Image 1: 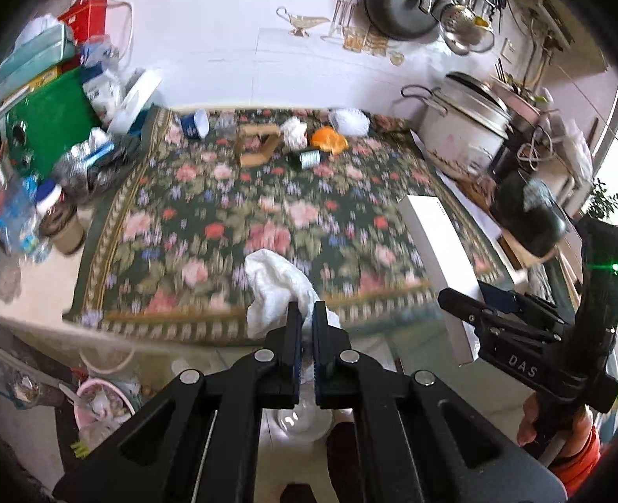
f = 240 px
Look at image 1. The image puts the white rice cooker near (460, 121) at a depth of 44.7 cm.
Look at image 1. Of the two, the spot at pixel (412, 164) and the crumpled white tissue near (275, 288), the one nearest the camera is the crumpled white tissue near (275, 288).
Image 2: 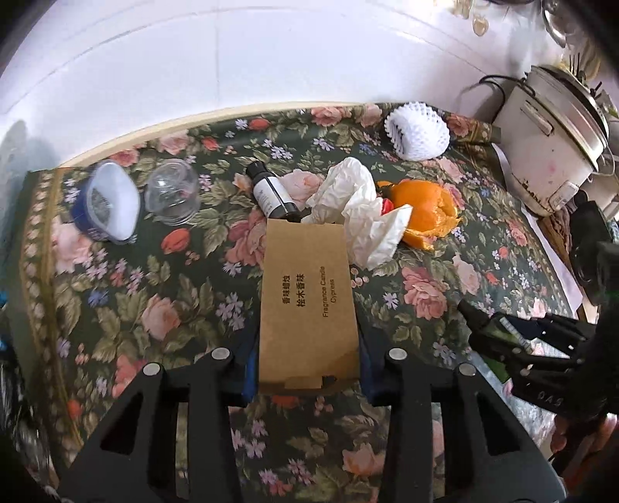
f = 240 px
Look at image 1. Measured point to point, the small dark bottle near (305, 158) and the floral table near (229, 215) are 18.1 cm apart.
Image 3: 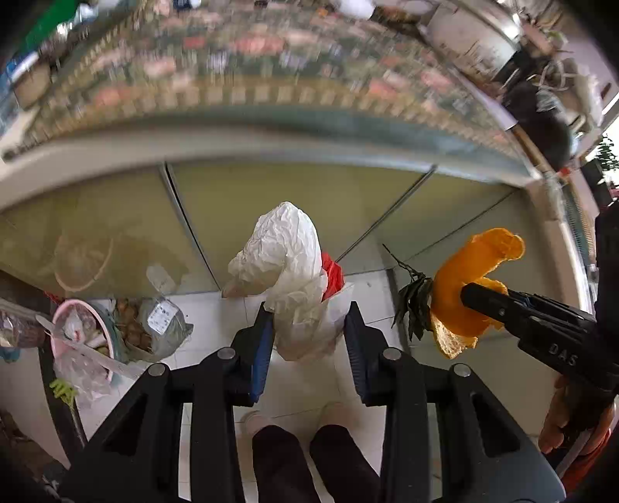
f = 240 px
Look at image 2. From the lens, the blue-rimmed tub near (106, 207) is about 14.6 cm away.
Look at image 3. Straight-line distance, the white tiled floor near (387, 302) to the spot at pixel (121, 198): 94.9 cm.
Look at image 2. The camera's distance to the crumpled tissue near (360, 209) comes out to 15.9 cm.
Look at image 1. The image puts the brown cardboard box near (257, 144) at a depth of 47.4 cm.
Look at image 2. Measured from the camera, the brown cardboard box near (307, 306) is 8.7 cm away.
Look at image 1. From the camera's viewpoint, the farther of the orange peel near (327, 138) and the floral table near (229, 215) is the orange peel.
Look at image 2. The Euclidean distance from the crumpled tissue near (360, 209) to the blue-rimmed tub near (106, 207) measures 20.9 cm.
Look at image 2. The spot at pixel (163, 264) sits 17.3 cm from the camera.
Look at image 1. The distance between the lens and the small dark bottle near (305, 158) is 41.7 cm.
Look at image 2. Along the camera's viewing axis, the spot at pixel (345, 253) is 10.4 cm out.
